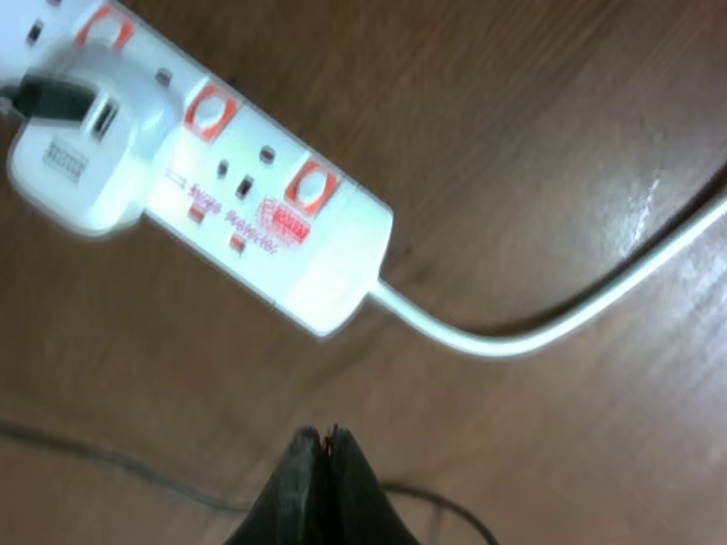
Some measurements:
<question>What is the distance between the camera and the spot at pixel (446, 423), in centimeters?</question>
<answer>26.9cm</answer>
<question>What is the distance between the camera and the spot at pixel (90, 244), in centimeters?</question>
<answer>24.3cm</answer>
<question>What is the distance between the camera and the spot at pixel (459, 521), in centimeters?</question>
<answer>28.1cm</answer>
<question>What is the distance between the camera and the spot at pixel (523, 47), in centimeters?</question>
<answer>23.4cm</answer>
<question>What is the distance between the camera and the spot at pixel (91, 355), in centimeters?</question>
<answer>25.4cm</answer>
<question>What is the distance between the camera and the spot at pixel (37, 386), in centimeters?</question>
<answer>25.6cm</answer>
